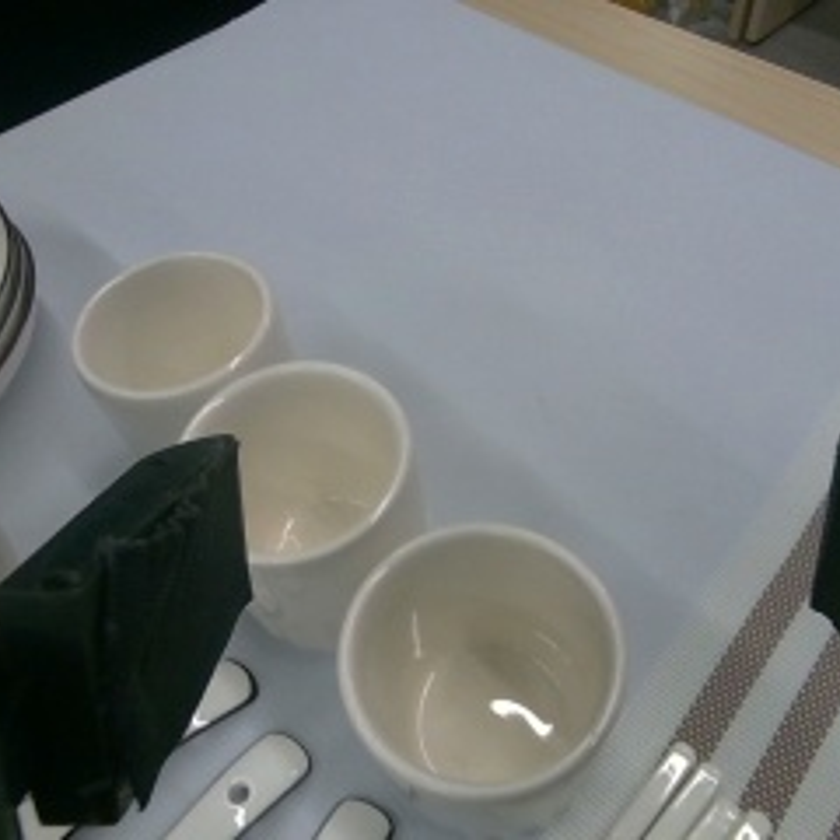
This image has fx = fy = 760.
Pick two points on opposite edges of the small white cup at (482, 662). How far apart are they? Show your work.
Real size ≈ 6.2 cm
Edges: (408, 793), (549, 544)
Size in the image = sqrt((549 - 408)^2 + (793 - 544)^2) = 286 px
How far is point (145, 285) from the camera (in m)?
0.250
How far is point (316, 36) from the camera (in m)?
0.462
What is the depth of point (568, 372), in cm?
29.8
